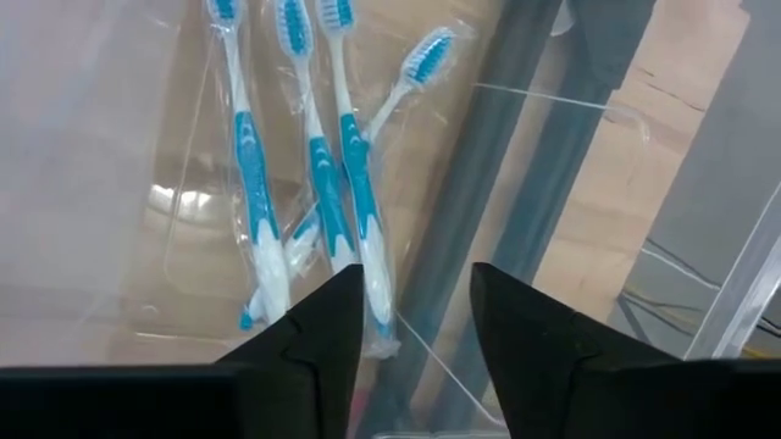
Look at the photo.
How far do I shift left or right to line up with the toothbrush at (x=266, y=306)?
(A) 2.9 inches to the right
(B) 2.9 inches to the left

B

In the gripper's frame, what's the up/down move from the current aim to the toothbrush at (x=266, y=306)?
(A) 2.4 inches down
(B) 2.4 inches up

A

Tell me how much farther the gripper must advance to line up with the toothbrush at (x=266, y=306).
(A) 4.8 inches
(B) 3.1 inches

B

